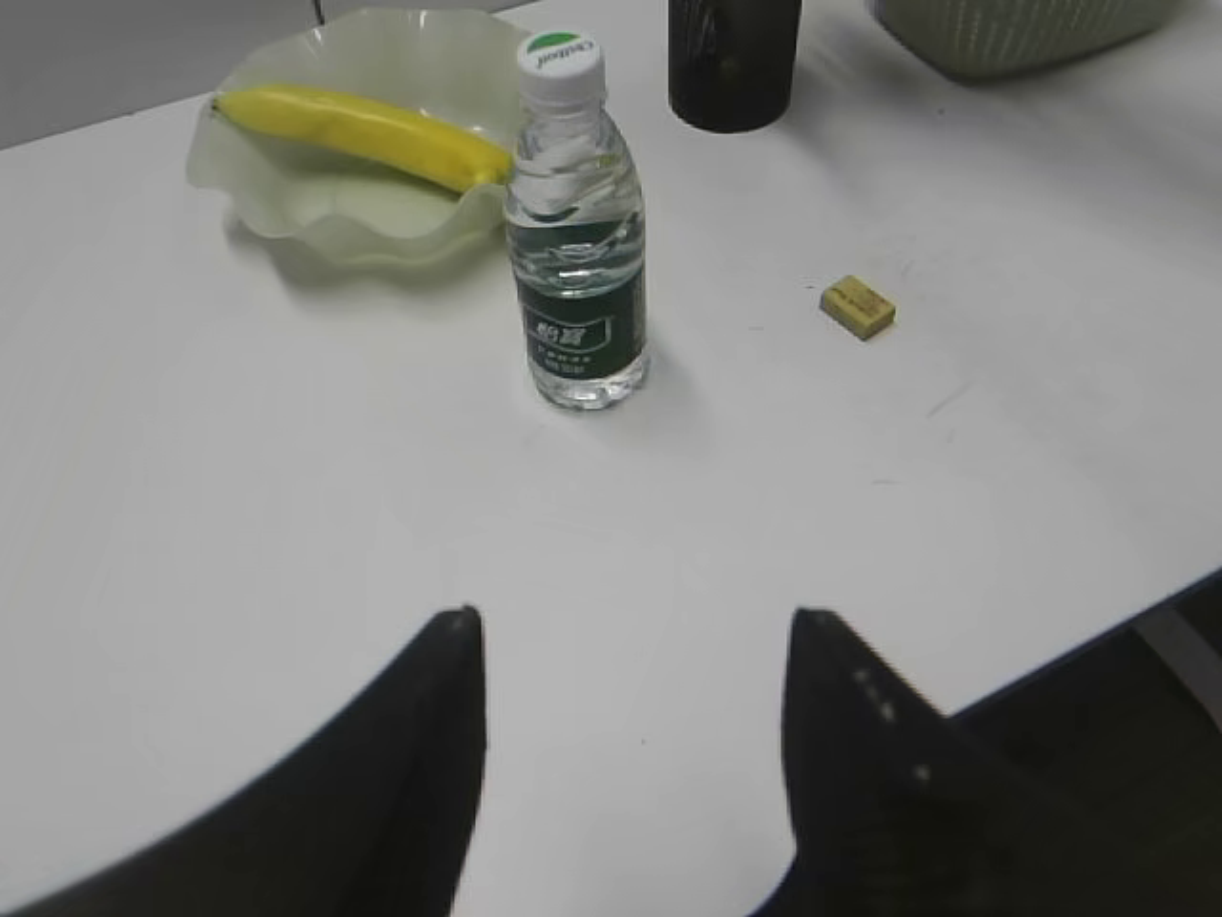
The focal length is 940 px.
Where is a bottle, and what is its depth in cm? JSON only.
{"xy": [575, 249], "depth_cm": 37.3}
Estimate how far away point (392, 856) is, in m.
0.080
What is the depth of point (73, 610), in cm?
39.5
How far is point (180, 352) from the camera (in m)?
0.485
